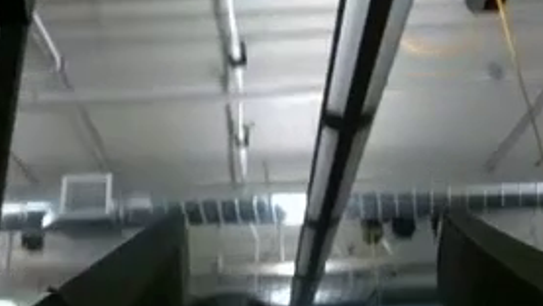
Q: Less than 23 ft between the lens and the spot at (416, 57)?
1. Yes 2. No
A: 1
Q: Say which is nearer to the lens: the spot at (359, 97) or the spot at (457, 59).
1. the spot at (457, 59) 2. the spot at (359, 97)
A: 2
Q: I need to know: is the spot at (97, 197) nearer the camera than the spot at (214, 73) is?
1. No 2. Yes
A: 1
